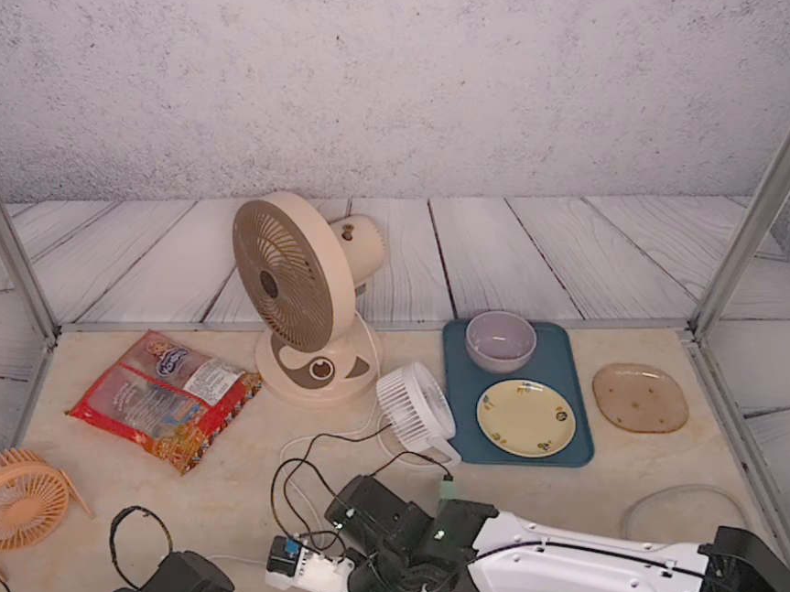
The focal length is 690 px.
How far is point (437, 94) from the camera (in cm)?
95.7
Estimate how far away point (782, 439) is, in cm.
107.0
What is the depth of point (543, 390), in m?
1.113
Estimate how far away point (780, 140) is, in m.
0.997
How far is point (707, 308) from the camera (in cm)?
121.8
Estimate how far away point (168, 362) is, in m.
1.112
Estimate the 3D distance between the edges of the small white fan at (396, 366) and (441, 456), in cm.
14.7
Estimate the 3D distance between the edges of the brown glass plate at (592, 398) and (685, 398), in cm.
14.6
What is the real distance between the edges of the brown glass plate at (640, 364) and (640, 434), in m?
0.122
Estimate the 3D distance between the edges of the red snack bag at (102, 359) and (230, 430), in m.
0.252
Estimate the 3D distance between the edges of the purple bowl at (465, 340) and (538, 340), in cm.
11.9
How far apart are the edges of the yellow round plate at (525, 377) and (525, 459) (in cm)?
15.4
